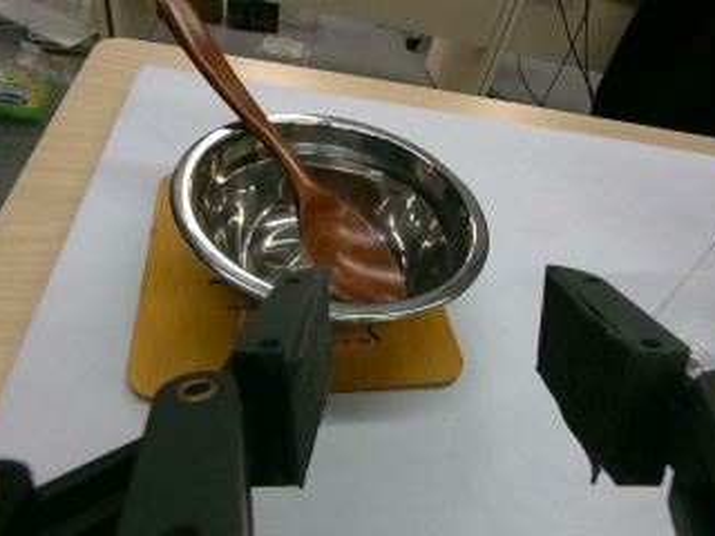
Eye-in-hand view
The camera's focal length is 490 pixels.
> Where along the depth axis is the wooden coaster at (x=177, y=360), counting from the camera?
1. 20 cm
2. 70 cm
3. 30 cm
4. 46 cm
1. 20 cm
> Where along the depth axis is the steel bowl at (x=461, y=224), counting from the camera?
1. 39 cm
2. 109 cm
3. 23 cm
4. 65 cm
3. 23 cm
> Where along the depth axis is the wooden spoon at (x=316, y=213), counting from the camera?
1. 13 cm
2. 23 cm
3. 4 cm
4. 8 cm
2. 23 cm
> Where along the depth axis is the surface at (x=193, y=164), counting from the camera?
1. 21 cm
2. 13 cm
1. 21 cm
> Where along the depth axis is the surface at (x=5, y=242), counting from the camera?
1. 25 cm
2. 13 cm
1. 25 cm
